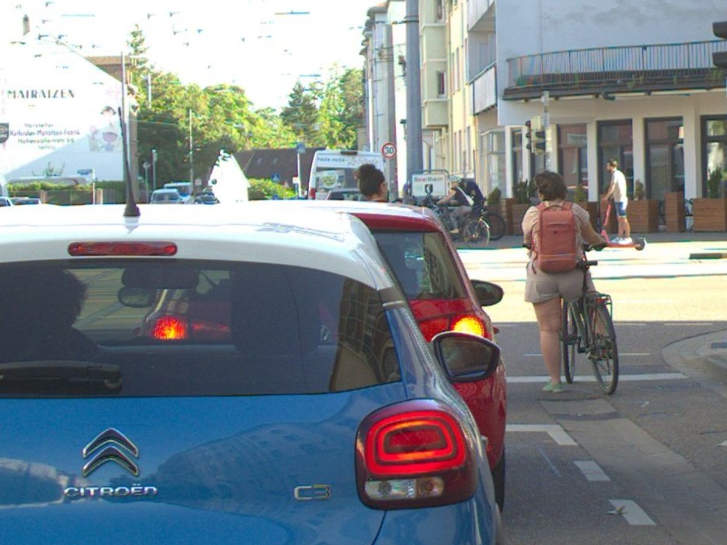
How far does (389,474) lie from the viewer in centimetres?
567

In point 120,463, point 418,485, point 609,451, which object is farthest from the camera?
point 609,451

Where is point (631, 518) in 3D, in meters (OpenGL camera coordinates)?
(1.25, -1.14, -12.51)

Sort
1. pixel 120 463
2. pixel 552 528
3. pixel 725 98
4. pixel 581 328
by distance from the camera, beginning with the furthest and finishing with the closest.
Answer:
pixel 725 98, pixel 581 328, pixel 552 528, pixel 120 463

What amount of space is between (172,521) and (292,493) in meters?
0.26

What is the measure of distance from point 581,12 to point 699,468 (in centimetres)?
5926

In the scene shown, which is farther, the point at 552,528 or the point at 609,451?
the point at 609,451

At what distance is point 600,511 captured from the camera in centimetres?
1298

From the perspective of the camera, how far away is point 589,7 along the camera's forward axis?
73.5 m

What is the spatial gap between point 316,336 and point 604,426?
39.8 ft

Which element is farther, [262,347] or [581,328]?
[581,328]

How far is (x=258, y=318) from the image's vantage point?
19.0 ft

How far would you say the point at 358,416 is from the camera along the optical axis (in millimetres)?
5798

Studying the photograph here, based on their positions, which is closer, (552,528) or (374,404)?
(374,404)

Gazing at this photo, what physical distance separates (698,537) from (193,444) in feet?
22.2

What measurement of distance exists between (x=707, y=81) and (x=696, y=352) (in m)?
43.0

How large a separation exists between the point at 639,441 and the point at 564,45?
57.5 metres

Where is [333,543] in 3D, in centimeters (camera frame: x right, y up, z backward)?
(-6, -56, -566)

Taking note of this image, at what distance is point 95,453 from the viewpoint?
566cm

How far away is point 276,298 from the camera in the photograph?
6.01 metres

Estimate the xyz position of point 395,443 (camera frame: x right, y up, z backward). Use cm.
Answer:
(7, -37, -585)

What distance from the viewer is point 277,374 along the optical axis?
5849mm

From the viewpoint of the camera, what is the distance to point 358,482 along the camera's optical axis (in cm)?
570
